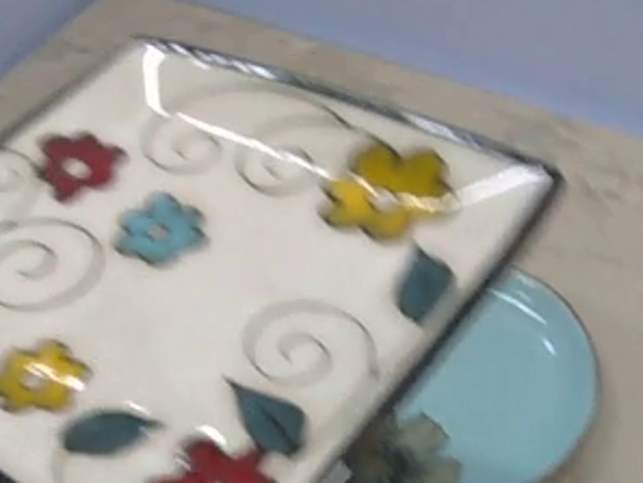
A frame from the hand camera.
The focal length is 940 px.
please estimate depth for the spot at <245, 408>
0.286 m.
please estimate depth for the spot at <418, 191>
0.347 m.
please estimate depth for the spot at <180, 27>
0.958 m.
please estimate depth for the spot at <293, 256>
0.332 m.
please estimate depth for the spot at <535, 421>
0.598 m.
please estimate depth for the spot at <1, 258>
0.348 m.
